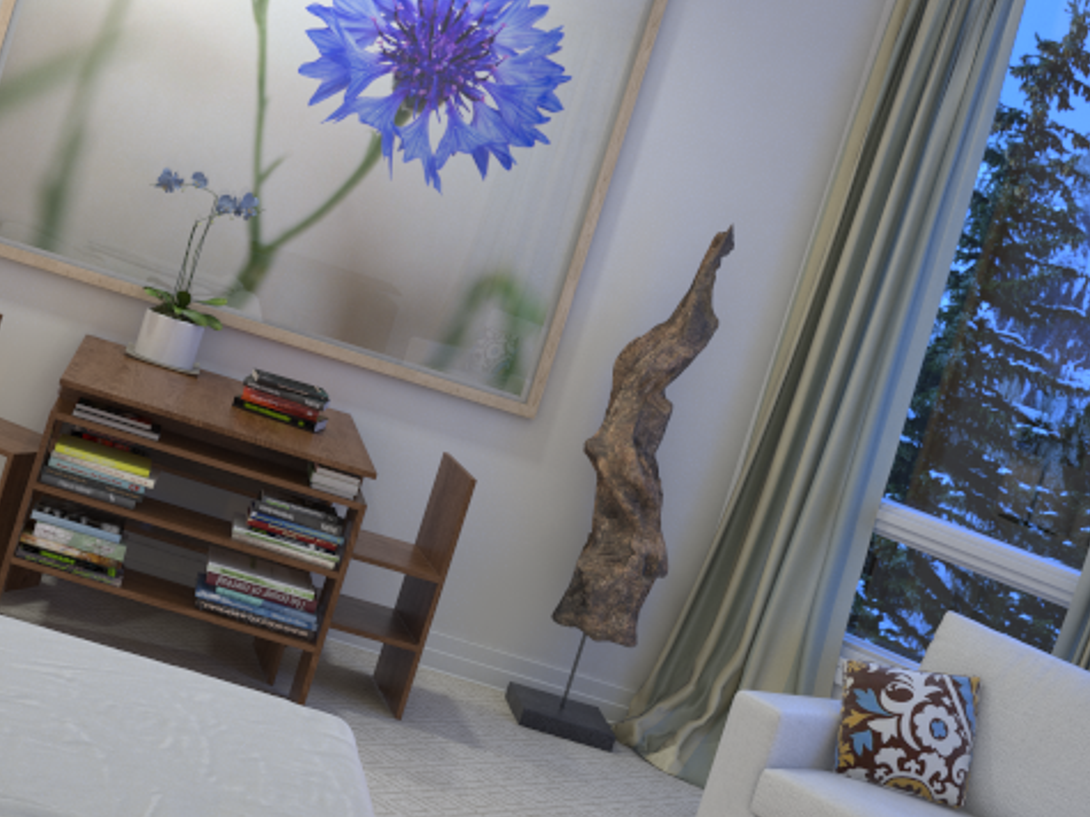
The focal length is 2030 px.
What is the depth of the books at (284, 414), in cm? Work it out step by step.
Edges: (232, 402), (325, 426)
Real span ≈ 23.4 cm
Apparent span = sqrt((325 - 232)^2 + (426 - 402)^2) = 96 px
Distance = focal length * real span / apparent span = 2030 * 23.4 / 96 = 494.8 cm
